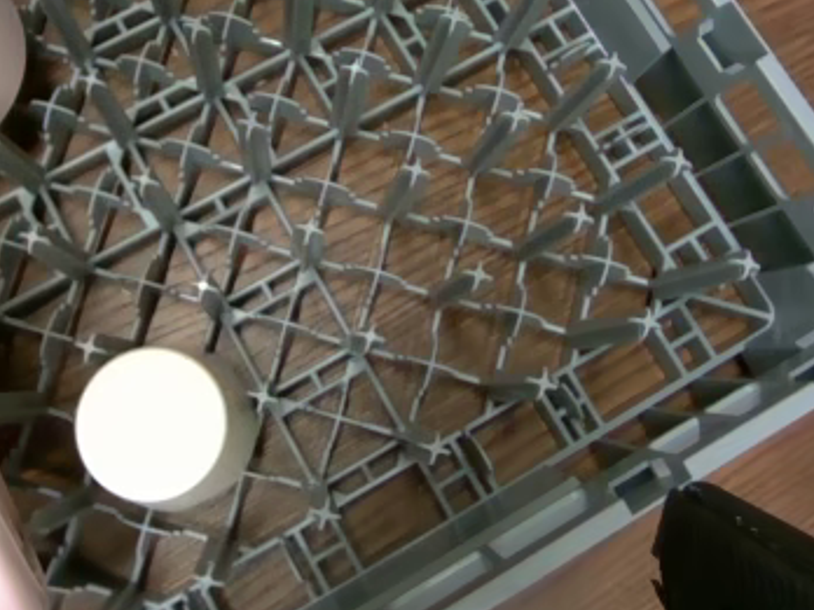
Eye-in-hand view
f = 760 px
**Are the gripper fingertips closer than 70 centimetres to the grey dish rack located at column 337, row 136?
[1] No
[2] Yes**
[2] Yes

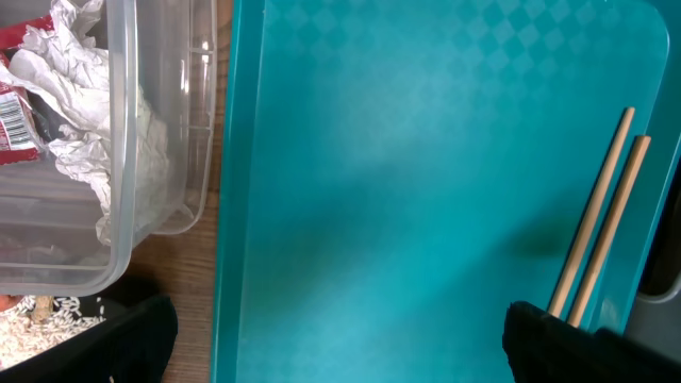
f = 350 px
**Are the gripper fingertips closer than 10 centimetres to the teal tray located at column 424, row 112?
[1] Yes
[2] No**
[2] No

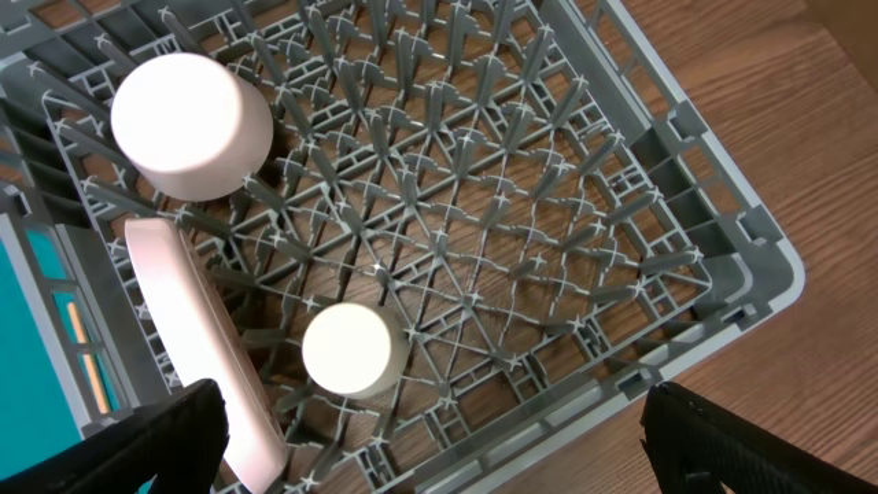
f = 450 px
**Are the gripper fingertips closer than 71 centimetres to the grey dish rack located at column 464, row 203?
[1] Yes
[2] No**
[1] Yes

